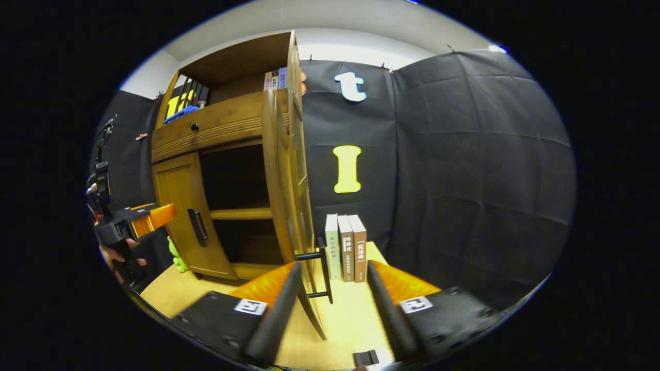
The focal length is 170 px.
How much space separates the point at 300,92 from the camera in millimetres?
642

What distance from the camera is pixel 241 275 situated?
0.488m

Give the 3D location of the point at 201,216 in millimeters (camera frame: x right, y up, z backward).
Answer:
(-407, -94, -393)

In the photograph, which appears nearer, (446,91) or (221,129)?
(221,129)

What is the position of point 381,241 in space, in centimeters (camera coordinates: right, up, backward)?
(37.2, -43.7, -112.9)

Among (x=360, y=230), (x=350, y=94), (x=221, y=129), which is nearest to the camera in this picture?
(x=221, y=129)

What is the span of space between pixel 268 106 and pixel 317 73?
108.2cm

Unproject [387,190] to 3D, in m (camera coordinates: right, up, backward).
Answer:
(0.380, -0.006, -1.066)

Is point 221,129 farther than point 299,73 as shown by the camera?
No

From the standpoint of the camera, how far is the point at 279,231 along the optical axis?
0.130m

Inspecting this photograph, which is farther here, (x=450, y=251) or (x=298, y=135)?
(x=450, y=251)

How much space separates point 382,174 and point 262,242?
85.7cm

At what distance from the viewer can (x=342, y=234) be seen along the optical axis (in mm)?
506

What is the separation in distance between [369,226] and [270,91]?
3.625ft

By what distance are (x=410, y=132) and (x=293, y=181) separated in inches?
34.43

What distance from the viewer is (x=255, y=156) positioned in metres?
0.758

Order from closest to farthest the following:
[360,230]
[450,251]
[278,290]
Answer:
[278,290] < [360,230] < [450,251]

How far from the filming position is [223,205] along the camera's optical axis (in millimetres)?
555

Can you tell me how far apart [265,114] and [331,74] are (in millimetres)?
1100

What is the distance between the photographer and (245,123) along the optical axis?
357mm

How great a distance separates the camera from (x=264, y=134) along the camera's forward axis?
113 millimetres

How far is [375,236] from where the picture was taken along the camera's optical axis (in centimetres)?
111.4

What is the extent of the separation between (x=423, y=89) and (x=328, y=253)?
3.799 ft
